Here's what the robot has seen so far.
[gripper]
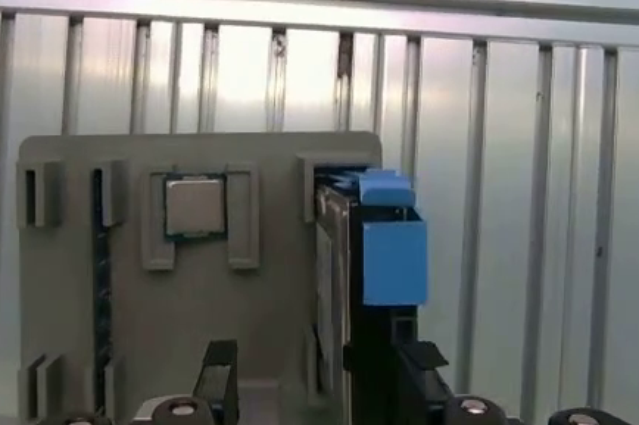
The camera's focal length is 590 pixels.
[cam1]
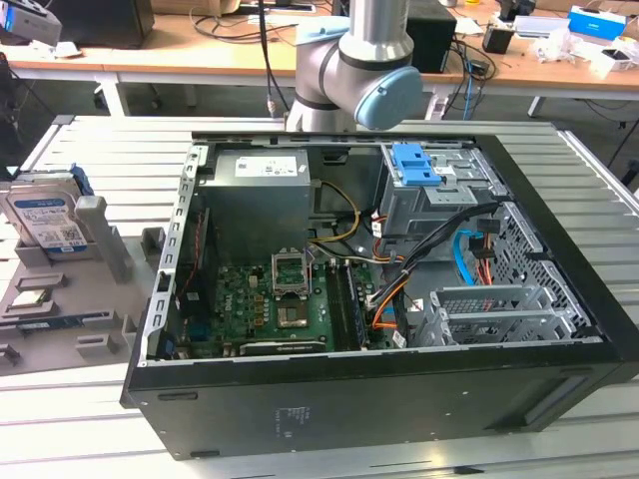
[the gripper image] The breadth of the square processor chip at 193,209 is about 3.4 centimeters.
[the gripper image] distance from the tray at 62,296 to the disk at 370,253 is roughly 21.8 centimeters
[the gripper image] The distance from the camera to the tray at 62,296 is 33.0 centimeters.
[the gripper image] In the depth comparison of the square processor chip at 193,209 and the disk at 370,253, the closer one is the disk.
